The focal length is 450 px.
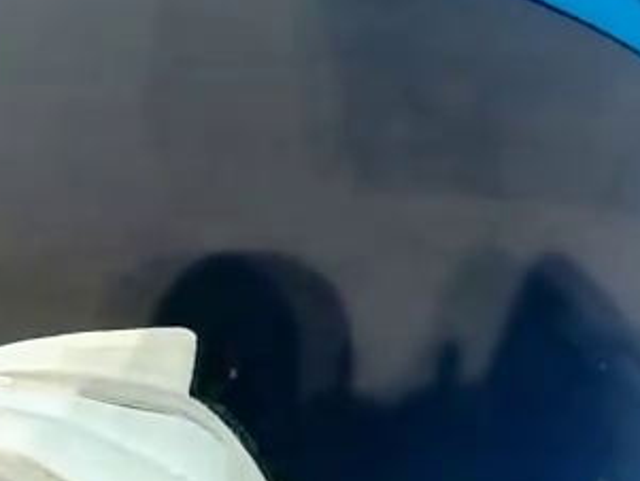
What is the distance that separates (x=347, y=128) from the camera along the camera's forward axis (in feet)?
0.58

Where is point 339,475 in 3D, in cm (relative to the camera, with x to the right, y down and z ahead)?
(0.9, 8.4, 14.6)

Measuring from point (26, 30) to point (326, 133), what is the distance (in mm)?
141

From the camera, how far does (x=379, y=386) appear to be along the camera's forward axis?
0.515 feet

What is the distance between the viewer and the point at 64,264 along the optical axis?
0.14 m

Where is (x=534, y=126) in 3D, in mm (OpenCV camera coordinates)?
(111, -63, 209)

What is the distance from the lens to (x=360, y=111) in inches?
7.13

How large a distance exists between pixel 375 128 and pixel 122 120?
0.10 metres

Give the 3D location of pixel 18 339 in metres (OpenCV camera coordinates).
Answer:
(-0.104, 0.030, 0.127)

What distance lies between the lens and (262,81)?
17.3cm

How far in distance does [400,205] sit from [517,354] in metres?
0.08

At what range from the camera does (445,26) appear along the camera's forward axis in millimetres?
209

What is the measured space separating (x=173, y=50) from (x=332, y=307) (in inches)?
4.80

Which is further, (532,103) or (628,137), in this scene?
(628,137)

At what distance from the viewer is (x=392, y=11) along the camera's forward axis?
0.20 metres

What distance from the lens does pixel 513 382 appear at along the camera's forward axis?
0.17 m

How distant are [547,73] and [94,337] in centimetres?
25.9

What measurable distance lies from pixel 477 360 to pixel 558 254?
0.233ft

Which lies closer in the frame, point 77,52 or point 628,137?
point 77,52

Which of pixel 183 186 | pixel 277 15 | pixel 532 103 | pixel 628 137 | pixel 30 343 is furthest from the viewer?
pixel 628 137

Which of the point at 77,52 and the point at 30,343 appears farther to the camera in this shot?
the point at 77,52

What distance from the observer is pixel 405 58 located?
19.5 centimetres

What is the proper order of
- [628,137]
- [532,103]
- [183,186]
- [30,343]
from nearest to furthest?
1. [30,343]
2. [183,186]
3. [532,103]
4. [628,137]
